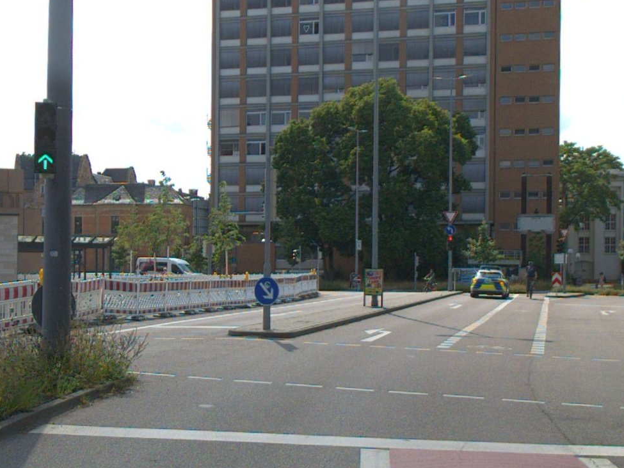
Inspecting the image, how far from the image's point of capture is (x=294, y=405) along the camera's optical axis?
37.4ft

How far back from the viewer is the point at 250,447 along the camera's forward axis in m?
8.68

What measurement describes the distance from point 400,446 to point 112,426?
8.66 ft

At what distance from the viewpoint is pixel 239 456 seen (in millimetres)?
8233

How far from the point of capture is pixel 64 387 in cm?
1079

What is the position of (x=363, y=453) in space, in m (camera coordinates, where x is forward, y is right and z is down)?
(8.58, 0.42, 1.73)

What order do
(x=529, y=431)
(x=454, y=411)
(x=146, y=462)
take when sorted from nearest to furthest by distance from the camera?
(x=146, y=462)
(x=529, y=431)
(x=454, y=411)

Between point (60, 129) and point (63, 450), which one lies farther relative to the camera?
point (60, 129)

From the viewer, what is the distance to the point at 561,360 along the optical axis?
18.4 meters

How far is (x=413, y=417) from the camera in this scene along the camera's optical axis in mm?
10908

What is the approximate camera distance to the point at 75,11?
1247 centimetres

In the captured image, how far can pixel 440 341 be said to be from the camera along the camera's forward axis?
21913mm

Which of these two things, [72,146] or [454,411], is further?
[72,146]

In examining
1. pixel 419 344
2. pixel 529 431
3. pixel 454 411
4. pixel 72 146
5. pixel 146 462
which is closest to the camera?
pixel 146 462

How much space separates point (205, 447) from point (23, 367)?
2168 millimetres

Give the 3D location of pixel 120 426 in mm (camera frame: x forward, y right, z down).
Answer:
(9442, -1779, 1702)

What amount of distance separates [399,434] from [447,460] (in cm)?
123

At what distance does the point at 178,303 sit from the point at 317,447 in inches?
963

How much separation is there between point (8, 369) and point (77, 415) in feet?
3.46

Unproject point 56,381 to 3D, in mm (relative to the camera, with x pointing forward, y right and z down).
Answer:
(11151, -2815, 1544)

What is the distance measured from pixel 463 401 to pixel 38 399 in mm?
5271

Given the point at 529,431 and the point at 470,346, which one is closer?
the point at 529,431

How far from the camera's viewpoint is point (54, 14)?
1228cm
